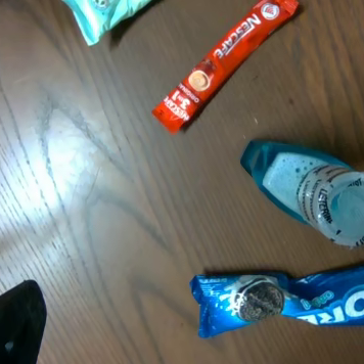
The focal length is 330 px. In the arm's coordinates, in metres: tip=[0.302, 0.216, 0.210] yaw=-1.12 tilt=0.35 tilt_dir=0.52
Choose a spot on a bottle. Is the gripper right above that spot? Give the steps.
Bottle: pixel (319, 190)
Going straight down, the gripper lands at: (205, 197)
Offset right in the picture ≈ 0.048 m
Offset up in the picture ≈ 0.027 m
Picture right, in the arm's axes = (cos(yaw), sin(yaw)) = (cos(-1.12), sin(-1.12)) = (0.436, -0.900)
Picture up, in the arm's axes = (-sin(yaw), cos(yaw)) = (0.900, 0.436)
Move = offset right × picture right + offset up × picture up = 0.048 × (0.436, -0.900) + 0.027 × (0.900, 0.436) = (0.045, -0.031) m
Goal = tip + move = (0.302, 0.216) + (0.045, -0.031) = (0.347, 0.185) m
Distance to move = √(0.045² + (-0.031)²) = 0.055 m
Lined up (within 0.02 m)? 0.055 ≥ 0.02, so no
